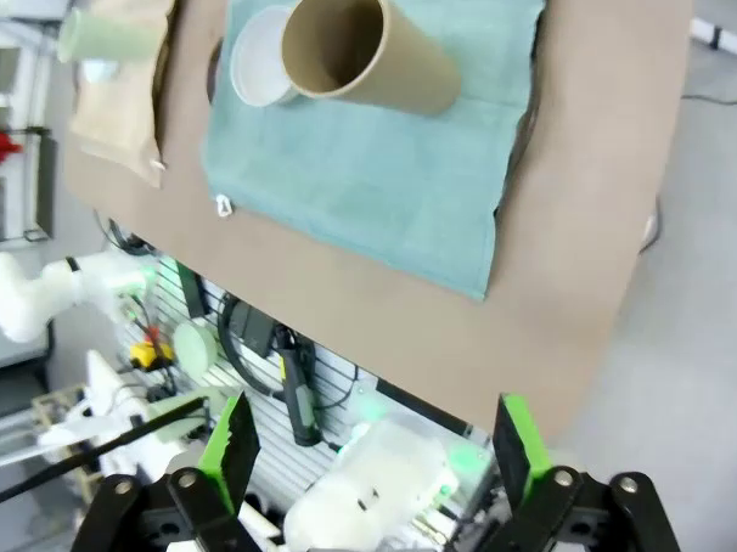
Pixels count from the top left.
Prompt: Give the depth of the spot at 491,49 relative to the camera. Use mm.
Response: It's roughly 351 mm from the lens.

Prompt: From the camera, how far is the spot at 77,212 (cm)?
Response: Close to 276.2 cm.

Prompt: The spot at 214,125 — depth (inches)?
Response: Around 21.0 in.

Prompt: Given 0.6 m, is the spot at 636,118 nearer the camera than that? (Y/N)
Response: Y

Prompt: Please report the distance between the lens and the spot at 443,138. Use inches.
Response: About 15.6 in.

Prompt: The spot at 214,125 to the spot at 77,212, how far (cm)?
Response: Somewhere around 298.1 cm.

